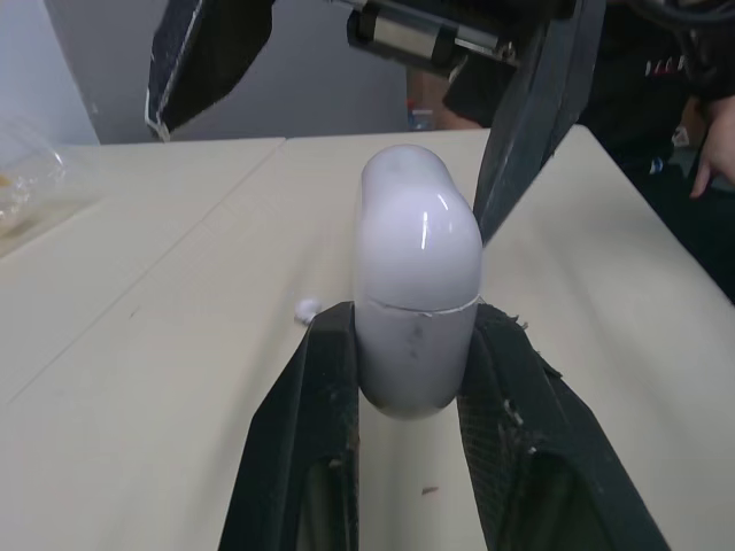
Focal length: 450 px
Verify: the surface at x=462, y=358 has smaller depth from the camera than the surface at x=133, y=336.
yes
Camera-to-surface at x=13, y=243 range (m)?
0.404 meters
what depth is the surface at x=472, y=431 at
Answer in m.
0.074 meters
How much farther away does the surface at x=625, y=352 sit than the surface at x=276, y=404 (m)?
0.163 meters
